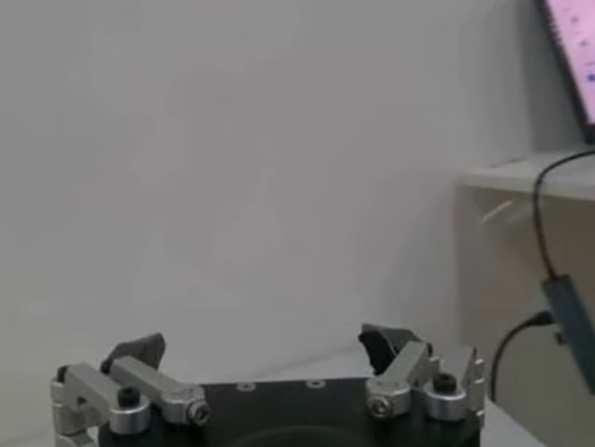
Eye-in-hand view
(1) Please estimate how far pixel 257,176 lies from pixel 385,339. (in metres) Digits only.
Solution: 0.433
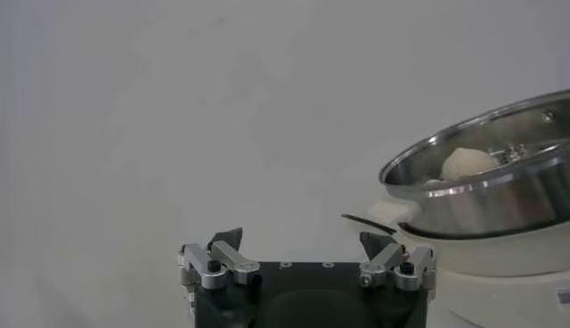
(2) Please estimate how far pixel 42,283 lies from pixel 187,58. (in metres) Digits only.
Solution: 0.586
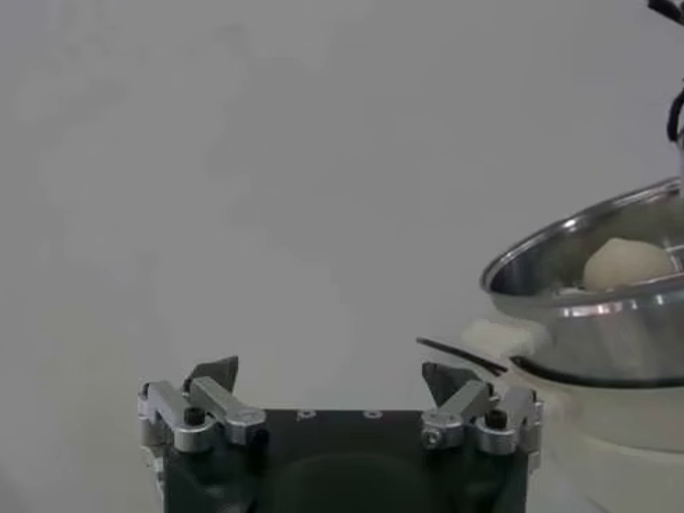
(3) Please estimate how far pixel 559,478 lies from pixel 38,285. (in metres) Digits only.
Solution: 0.684
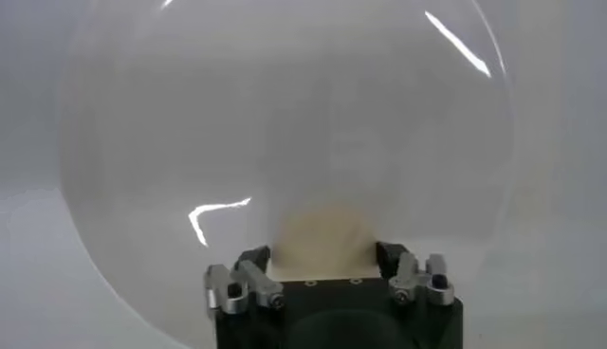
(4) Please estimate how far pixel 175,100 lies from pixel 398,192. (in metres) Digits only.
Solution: 0.174
